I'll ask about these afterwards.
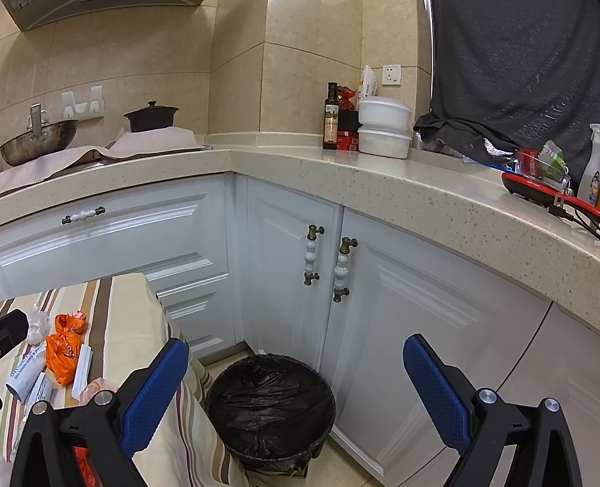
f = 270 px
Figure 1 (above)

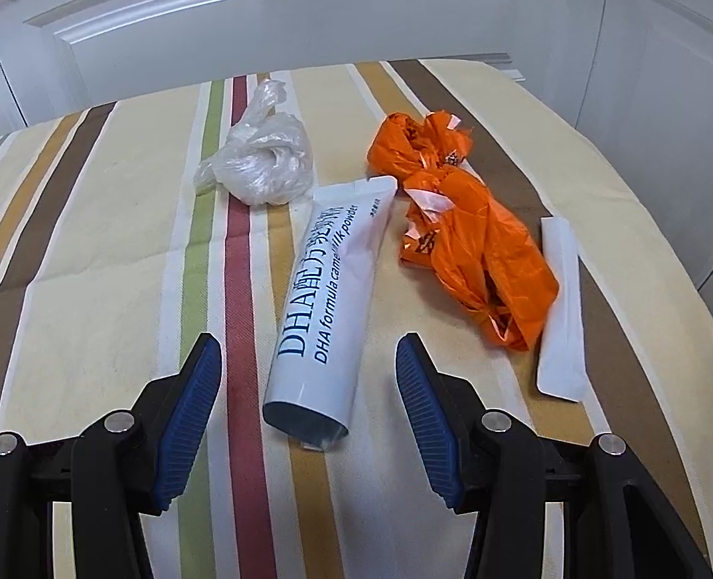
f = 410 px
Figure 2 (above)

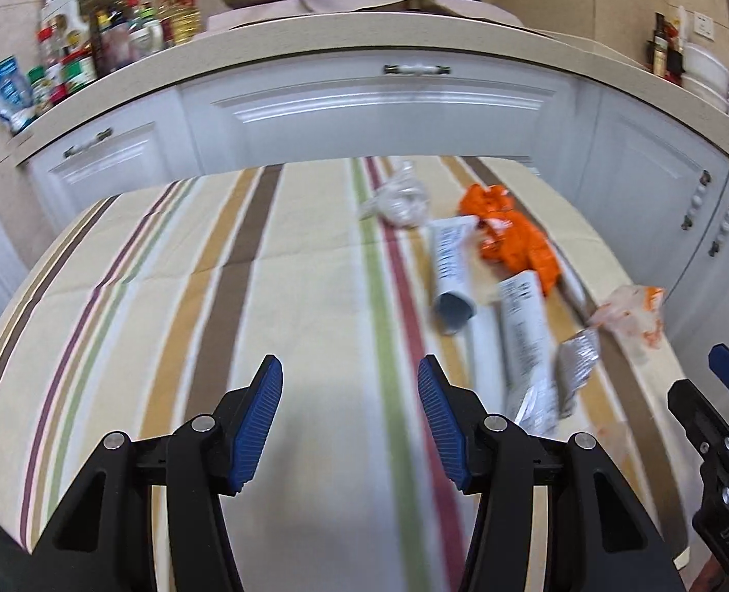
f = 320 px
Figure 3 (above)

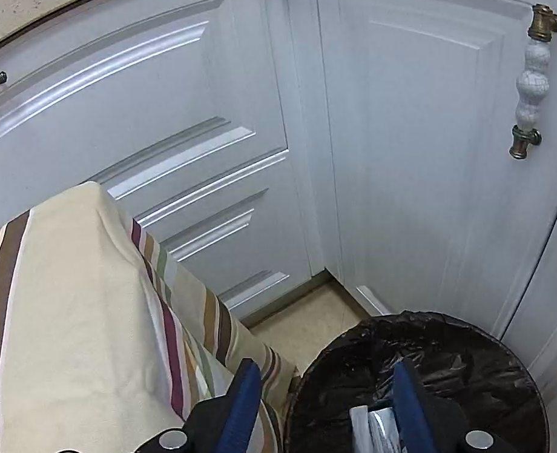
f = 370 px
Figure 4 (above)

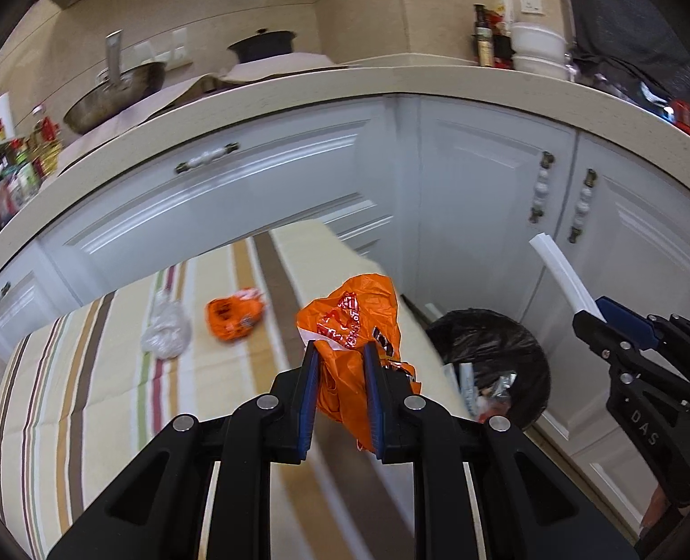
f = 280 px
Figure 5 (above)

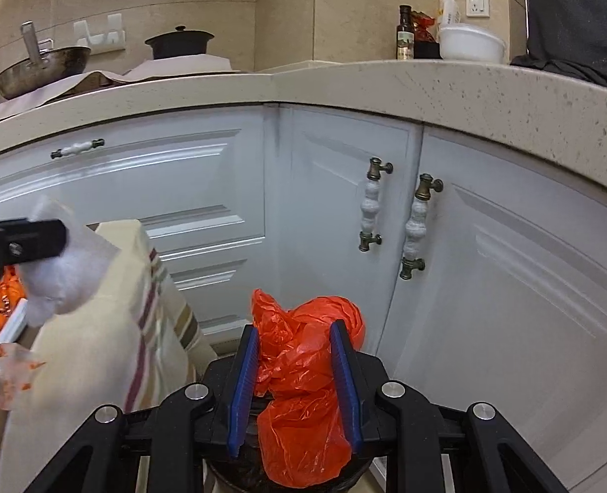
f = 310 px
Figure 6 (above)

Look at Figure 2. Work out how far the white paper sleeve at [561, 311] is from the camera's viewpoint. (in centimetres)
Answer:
15.0 centimeters.
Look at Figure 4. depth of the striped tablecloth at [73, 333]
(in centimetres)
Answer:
16.6 centimeters.
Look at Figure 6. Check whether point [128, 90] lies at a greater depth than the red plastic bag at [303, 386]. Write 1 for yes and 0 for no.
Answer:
1
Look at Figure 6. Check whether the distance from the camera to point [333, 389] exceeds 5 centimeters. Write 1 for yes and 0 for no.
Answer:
1
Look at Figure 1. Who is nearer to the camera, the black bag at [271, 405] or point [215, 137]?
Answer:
The black bag at [271, 405].
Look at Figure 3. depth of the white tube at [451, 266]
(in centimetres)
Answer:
20.1 centimeters.
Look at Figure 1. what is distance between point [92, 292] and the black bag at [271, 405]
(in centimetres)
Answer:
45.7 centimeters.
